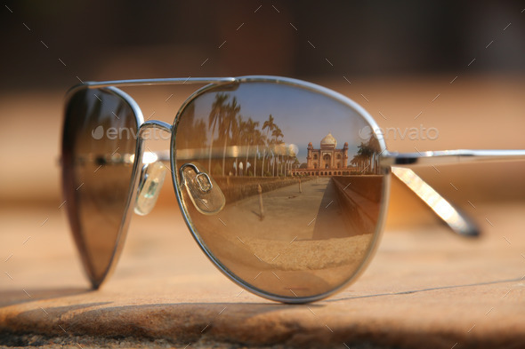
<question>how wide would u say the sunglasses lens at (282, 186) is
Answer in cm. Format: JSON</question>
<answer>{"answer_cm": 5.4}</answer>
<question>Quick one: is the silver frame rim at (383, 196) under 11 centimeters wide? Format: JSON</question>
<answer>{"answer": true}</answer>
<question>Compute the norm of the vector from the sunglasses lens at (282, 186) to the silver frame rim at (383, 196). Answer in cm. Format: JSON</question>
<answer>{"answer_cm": 2.4}</answer>
